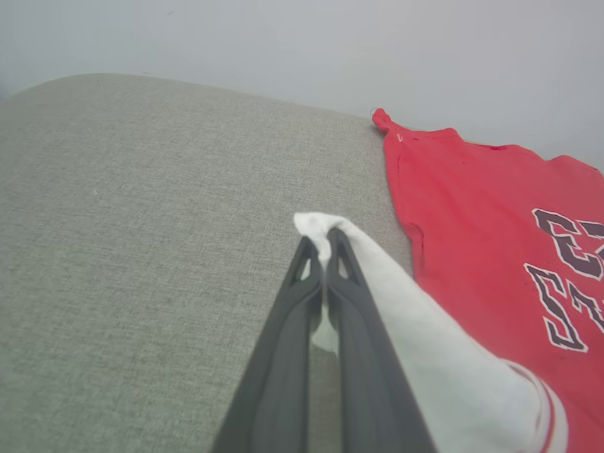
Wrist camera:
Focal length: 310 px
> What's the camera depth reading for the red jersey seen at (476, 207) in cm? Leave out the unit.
26.3
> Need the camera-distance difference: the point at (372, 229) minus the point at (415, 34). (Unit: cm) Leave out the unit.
-24.1
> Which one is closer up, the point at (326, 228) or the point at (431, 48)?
point at (326, 228)
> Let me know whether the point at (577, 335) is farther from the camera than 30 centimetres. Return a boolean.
false
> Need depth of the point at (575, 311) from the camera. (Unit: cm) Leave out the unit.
19.3
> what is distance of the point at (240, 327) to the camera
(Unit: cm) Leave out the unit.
17.1
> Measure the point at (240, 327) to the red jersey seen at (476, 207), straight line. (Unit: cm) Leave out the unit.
22.5
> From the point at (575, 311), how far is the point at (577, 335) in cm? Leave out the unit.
2.1
